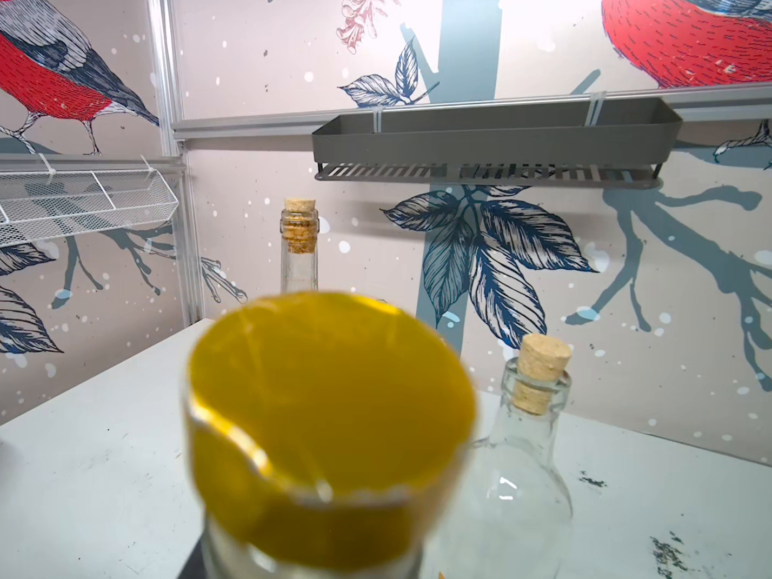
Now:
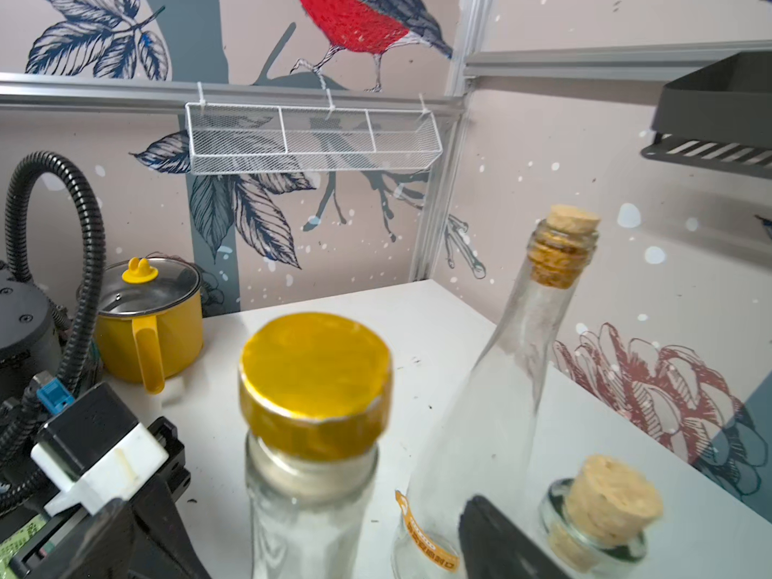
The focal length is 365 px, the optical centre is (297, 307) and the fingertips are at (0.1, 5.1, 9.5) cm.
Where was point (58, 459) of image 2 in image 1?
out of view
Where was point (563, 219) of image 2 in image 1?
[296, 204]
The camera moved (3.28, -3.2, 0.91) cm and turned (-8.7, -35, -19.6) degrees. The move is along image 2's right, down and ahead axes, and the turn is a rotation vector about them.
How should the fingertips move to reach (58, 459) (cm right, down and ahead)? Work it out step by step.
Same point in image 1: out of view, so can't triangulate
Depth ≈ 15.2 cm
Right of the camera ≈ -10.0 cm
Down from the camera ≈ 5.9 cm
From the fingertips = (right, down, depth) − fingertips = (-10.0, 5.9, 15.2) − (0.1, 5.1, 9.5) = (-10.1, 0.8, 5.7) cm
Is that point where the fingertips would close? no
